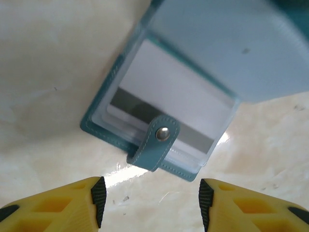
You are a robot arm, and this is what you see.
Current distance from fingertips to the snap strap at <156, 140> (m)? Answer: 0.04 metres in a straight line.
Current distance from fingertips to the white card at <169, 96> (m)? Answer: 0.07 metres in a straight line.
